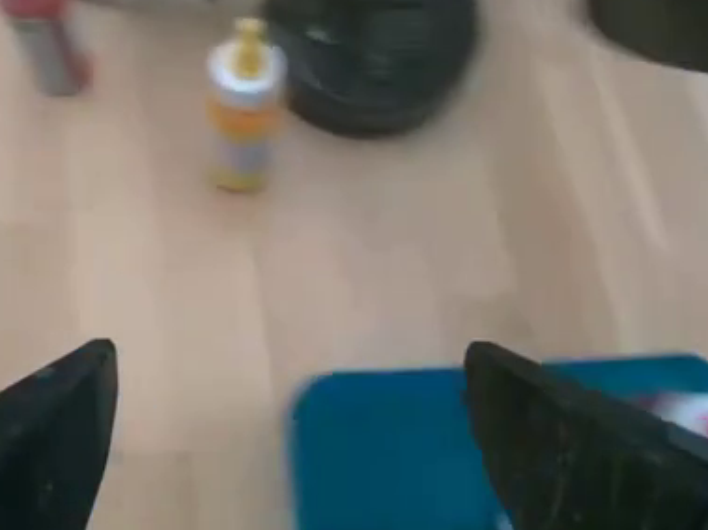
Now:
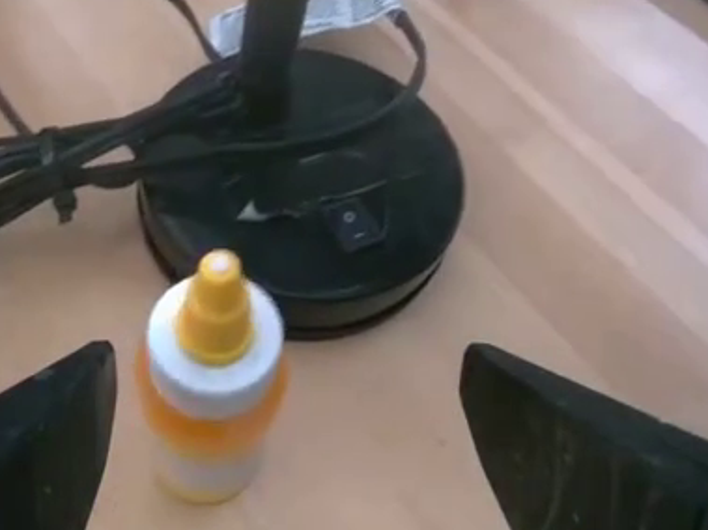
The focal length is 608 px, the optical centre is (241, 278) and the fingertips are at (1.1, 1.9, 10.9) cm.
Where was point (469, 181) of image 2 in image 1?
[481, 68]
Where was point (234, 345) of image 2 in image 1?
[256, 68]
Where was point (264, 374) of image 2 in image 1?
[271, 88]
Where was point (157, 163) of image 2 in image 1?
out of view
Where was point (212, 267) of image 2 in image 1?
[249, 23]
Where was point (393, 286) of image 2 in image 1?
[391, 111]
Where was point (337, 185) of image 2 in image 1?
[389, 39]
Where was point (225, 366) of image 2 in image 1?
[250, 80]
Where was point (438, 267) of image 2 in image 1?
[428, 114]
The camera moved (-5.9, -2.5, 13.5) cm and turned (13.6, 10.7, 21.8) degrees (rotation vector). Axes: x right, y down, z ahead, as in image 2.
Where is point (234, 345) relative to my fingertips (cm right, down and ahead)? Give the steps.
Match in image 1: (256, 68)
Lens distortion: small
Without the rotation = (256, 68) rotated by (-13.6, -10.7, -21.8) degrees = (95, 244)
Parallax in x = 95 - 234 = -139 px
Pixels from centre = 95 - 241 = -146 px
Depth = (focal length * move right - pixels from centre * move ahead) / parallax = (608 * (-5.9) - (-146) * 13.5) / (-139) = (-3587.2 - (-1971)) / (-139) = -1616.2 / (-139) = 11.6 cm
Right of the camera = (x - centre x) * depth / focal length = (234 - 241) * 11.6 / 608 = -0.1 cm
Down from the camera = (y - centre y) * depth / focal length = (345 - 278) * 11.6 / 608 = 1.3 cm
From the fingertips = (right, down, depth) - fingertips = (-0.1, 1.3, 11.6) - (1.1, 1.9, 10.9) = (-1.2, -0.6, 0.7) cm
Between the fingers? maybe
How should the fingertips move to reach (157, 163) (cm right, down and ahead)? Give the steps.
Match in image 1: out of view, so can't triangulate
Depth: about 20.6 cm
Right of the camera = (x - centre x) * depth / focal length = (157 - 241) * 20.6 / 608 = -2.8 cm
Down from the camera = (y - centre y) * depth / focal length = (163 - 278) * 20.6 / 608 = -3.9 cm
From the fingertips = (right, down, depth) - fingertips = (-2.8, -3.9, 20.6) - (1.1, 1.9, 10.9) = (-3.9, -5.8, 9.7) cm
Between the fingers? no
